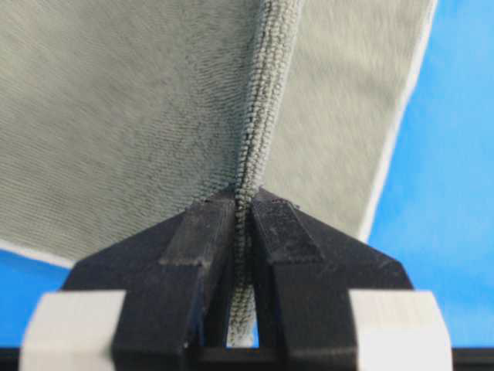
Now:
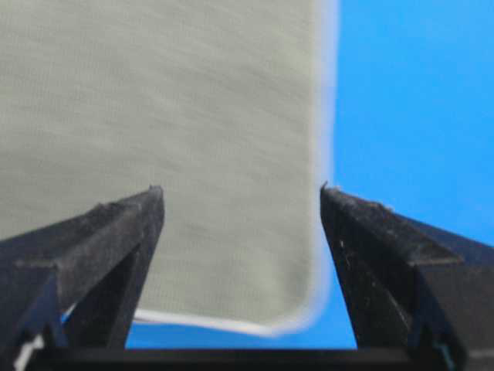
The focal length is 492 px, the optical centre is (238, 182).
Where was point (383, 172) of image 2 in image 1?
[481, 168]
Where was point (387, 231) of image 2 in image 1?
on the gripper
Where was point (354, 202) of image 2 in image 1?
on the gripper
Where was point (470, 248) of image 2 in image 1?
on the gripper
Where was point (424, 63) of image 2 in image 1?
out of view
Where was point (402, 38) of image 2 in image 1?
out of view
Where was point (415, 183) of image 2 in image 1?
out of view
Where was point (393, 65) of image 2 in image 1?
out of view
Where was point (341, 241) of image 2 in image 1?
on the gripper
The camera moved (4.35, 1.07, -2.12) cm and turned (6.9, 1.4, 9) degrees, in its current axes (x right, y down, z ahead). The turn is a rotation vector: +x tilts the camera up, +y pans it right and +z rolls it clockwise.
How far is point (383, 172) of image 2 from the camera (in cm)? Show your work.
In image 1: (481, 168)
Lens distortion: small
Corrected for the turn = (481, 168) rotated by (-6.9, -1.4, -9) degrees = (466, 190)
Parallax in x = 466 - 383 = 83 px
Pixels from centre = 466 - 238 = 228 px
Depth = (focal length * move right - pixels from centre * move ahead) / parallax = (492 * 4.35 - 228 * (-2.12)) / 83 = (2140.2 - (-483.36)) / 83 = 2623.56 / 83 = 31.6 cm
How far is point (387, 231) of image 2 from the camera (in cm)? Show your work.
In image 1: it moves with the camera, so can't triangulate
Depth by eye ~ 10.4 cm
